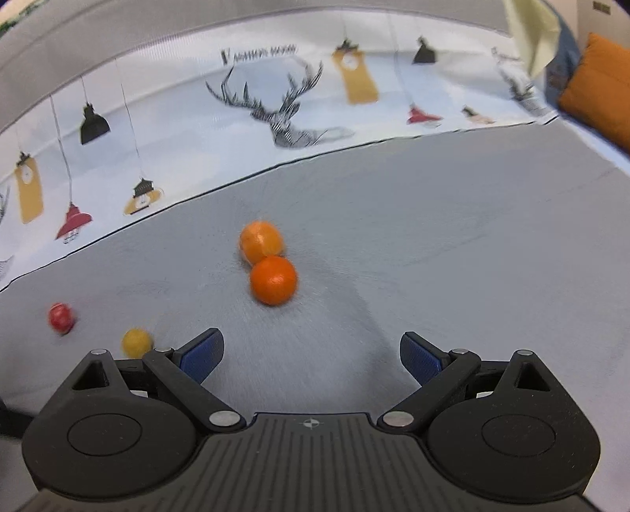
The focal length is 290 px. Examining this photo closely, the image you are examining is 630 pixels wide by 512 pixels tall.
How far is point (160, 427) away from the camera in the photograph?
0.050 metres

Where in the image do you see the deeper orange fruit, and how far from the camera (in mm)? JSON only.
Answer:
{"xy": [274, 280], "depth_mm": 210}

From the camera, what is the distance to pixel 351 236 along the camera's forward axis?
0.262 metres

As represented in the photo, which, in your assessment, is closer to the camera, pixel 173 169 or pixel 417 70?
pixel 173 169

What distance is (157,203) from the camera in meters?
0.345

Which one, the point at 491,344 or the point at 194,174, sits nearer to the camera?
the point at 491,344

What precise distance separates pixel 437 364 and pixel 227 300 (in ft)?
0.569

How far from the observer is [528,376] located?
0.070 m

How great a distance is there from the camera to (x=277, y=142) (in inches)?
16.04

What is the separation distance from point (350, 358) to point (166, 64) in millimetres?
475

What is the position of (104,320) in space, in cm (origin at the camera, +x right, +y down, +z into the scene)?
(-19.5, 5.3, 22.2)

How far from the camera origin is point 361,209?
0.288 m

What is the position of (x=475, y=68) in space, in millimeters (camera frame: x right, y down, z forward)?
(354, -428, 465)

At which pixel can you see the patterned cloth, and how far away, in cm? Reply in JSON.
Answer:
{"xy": [197, 130], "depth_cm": 39.5}

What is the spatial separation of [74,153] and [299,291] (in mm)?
445

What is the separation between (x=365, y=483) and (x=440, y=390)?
0.038 meters

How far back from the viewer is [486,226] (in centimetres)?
25.3

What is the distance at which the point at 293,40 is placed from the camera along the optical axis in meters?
0.382

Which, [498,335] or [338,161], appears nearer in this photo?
[498,335]
